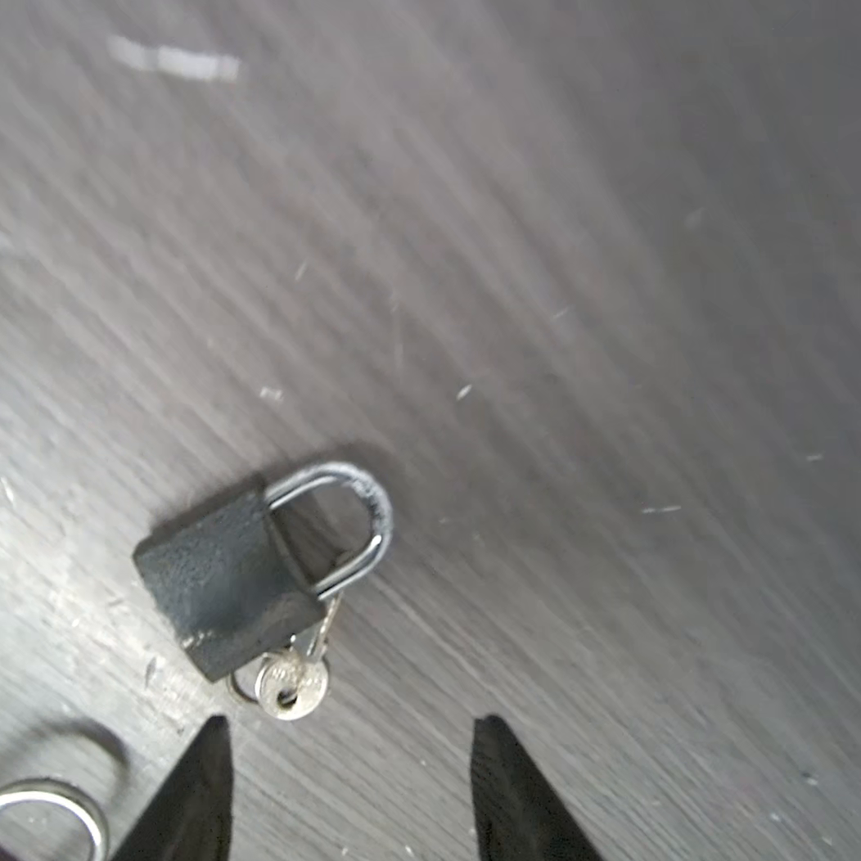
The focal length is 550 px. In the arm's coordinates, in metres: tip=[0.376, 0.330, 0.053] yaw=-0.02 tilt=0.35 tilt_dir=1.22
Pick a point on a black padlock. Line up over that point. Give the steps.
Black padlock: at (237, 598)
Where the gripper would land: (333, 634)
Offset right in the image: about -0.020 m
Offset up in the image: about 0.014 m
Image right, in the arm's axes = (cos(yaw), sin(yaw)) = (cos(-0.02), sin(-0.02)) = (1.000, -0.020)
Image up, in the arm's axes = (-sin(yaw), cos(yaw)) = (0.020, 1.000)
Move = offset right * image right + offset up * image up = -0.020 * (1.000, -0.020) + 0.014 * (0.020, 1.000) = (-0.020, 0.014) m
New position = tip + move = (0.376, 0.330) + (-0.020, 0.014) = (0.356, 0.344) m
Length of the move = sqrt((-0.020)^2 + 0.014^2) = 0.024 m
Lined up before the move (within 0.02 m)? 0.024 >= 0.02, so no
